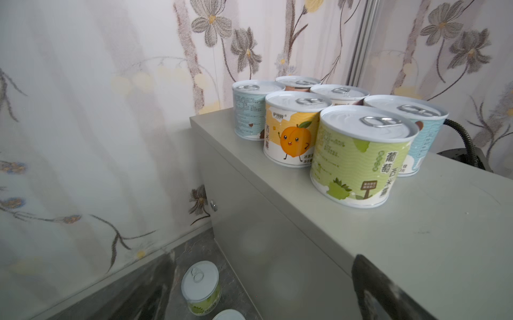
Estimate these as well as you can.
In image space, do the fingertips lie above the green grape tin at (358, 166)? Nope.
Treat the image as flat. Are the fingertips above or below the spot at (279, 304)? Above.
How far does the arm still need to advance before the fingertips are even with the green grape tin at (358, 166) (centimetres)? 5.8 cm.
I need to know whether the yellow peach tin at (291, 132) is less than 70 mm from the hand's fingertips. Nope.
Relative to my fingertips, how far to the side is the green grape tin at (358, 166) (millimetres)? 75 mm to the right.
